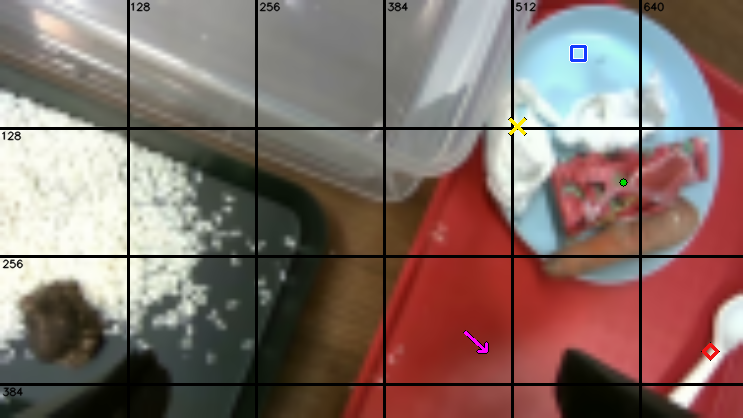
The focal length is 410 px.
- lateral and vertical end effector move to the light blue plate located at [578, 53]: right 15.4 cm / up 5.7 cm
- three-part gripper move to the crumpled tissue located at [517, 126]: right 9.2 cm / up 2.1 cm / forward 16.9 cm
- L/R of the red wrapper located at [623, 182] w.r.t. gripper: right
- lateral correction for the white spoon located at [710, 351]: right 26.1 cm
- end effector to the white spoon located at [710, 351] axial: 15.7 cm
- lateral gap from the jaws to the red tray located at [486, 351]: right 8.4 cm
